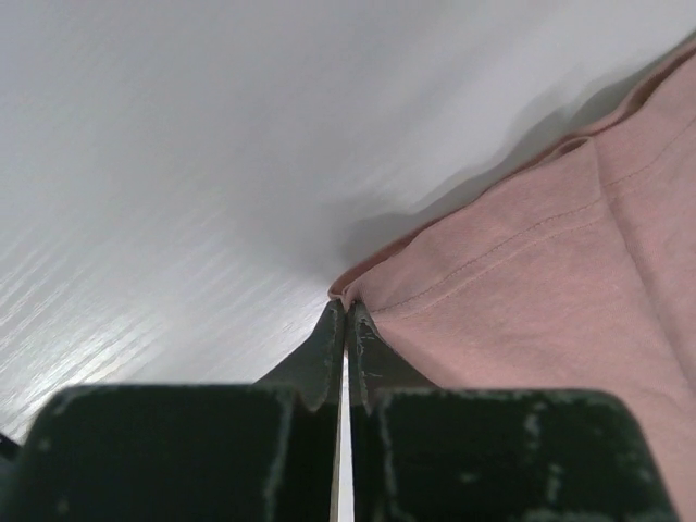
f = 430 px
Distance of the surface at 414,296 from the lens (centimetres)? Roughly is fine.
=> 16 cm
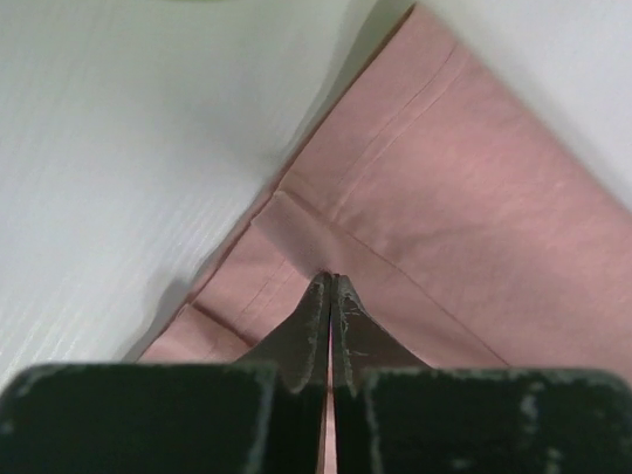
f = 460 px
Distance of the surface at 145,163 from the lens (centimetres)? Roughly is fine.
=> 17 cm
